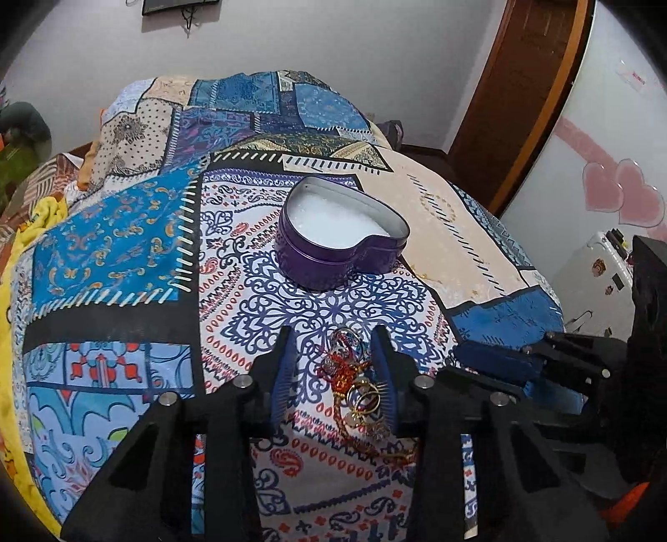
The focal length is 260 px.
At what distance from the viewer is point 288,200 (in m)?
0.17

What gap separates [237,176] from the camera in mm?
225

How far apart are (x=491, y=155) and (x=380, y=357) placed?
2.00 m

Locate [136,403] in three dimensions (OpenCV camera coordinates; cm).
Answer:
(-10.8, 7.4, 9.4)

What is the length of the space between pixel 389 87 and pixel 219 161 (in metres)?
1.67

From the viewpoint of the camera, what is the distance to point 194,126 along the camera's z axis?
17.14 inches

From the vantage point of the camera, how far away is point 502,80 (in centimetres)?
117.3

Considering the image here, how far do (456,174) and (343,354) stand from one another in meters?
2.18

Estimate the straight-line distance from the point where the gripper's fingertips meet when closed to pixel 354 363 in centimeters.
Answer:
2.4

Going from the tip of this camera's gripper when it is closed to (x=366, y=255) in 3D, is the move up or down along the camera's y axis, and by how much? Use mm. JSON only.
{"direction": "up", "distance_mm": 44}

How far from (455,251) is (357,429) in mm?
206

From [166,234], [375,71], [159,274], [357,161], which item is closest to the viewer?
[159,274]

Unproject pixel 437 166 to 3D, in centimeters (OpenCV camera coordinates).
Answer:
(84.9, -84.1, 187.6)

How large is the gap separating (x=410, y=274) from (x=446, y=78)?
2025mm

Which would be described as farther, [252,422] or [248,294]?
[248,294]

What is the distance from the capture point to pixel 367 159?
331 millimetres

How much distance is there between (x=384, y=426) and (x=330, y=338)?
0.199ft

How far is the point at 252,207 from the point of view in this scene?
0.21 m

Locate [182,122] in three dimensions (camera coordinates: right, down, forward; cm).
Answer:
(-33.5, -32.2, 42.5)

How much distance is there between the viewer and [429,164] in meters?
1.85

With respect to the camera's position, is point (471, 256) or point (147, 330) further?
point (471, 256)

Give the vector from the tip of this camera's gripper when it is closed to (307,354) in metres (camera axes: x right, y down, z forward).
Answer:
(-0.015, 0.014, 0.008)

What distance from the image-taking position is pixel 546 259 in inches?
32.82

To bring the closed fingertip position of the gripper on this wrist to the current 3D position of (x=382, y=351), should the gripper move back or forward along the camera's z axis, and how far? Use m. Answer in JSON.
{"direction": "back", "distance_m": 0.033}

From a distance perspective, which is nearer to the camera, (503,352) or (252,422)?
(252,422)

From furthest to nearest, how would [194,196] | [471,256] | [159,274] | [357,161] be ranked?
[357,161] → [471,256] → [194,196] → [159,274]

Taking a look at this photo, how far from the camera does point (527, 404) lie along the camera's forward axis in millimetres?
56
